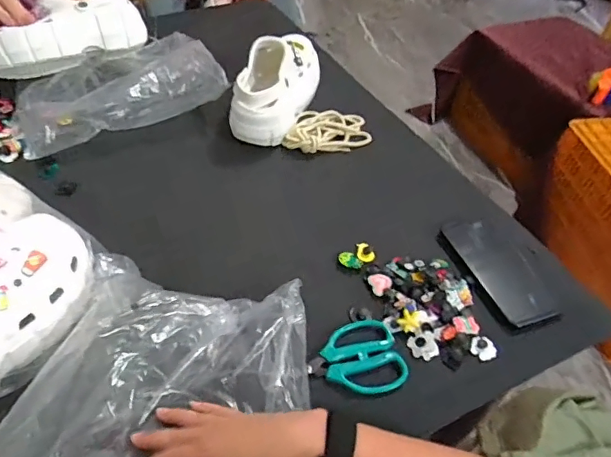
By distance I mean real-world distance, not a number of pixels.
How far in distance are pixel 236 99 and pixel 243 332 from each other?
367 millimetres

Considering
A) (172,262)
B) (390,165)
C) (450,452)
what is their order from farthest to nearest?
(390,165), (172,262), (450,452)

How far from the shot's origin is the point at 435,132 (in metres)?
2.08

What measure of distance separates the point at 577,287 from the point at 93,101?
2.506 feet

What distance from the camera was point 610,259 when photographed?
1.45 metres

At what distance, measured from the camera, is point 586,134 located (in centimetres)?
151.5

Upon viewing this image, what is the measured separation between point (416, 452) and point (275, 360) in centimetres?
17.6

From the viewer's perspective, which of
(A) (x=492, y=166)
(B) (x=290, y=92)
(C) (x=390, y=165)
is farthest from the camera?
(A) (x=492, y=166)

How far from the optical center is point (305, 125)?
0.79 metres

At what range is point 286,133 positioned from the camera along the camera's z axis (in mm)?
762

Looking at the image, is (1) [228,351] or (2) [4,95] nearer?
(1) [228,351]

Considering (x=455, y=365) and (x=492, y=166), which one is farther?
(x=492, y=166)

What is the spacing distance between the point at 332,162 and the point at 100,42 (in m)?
0.45

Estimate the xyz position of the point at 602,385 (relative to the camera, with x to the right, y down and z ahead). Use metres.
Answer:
(0.832, 0.444, 1.375)

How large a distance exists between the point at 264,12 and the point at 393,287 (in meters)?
0.75

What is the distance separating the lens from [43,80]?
85.6 cm

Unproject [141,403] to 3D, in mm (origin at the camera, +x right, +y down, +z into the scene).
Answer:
(-160, 171, 457)

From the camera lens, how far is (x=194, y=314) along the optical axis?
1.593 feet

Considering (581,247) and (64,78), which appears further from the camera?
(581,247)

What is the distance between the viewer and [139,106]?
2.614ft

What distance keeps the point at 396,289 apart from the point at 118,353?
31.8 cm

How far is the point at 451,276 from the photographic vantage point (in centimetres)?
59.4

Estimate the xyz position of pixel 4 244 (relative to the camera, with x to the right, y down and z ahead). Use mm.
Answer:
(-306, 16, 476)
